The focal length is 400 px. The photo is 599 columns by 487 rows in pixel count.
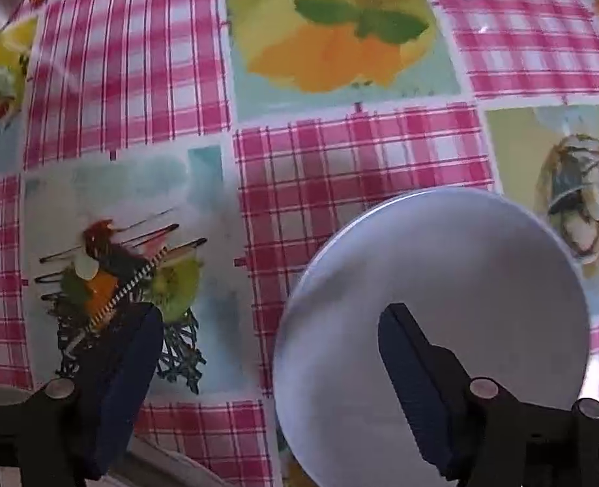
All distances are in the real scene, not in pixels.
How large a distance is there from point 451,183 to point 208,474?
0.157 meters

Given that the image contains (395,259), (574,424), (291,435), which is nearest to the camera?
(574,424)

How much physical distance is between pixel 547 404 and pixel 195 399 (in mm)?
149

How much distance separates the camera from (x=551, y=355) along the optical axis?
0.416ft

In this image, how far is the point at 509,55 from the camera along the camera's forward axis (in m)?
0.182

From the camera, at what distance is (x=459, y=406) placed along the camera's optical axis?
0.073 metres

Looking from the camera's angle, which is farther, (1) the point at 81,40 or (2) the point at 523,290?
(1) the point at 81,40

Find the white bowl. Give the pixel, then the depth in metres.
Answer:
(439, 300), 0.153 metres

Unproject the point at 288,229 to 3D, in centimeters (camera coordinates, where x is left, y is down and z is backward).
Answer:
(0.5, -0.6, -17.8)

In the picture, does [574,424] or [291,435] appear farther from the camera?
[291,435]

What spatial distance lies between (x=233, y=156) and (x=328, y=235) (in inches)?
2.26

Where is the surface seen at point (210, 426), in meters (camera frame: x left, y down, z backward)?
(0.039, 0.085, -0.168)

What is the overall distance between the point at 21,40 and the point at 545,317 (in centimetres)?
33.1

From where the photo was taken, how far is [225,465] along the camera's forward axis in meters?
0.166

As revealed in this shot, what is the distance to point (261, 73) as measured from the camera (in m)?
0.184

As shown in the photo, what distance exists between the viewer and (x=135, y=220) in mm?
179

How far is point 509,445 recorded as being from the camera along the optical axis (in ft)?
0.195

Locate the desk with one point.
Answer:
[517,19]

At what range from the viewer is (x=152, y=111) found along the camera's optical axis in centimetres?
18.4
